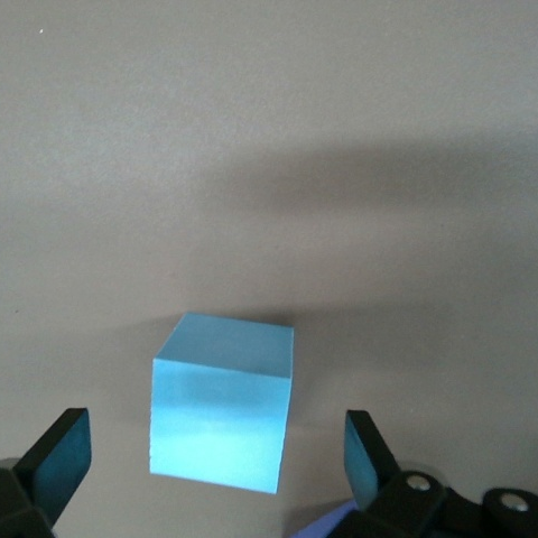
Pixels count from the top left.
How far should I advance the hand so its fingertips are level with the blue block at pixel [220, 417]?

0.8in.

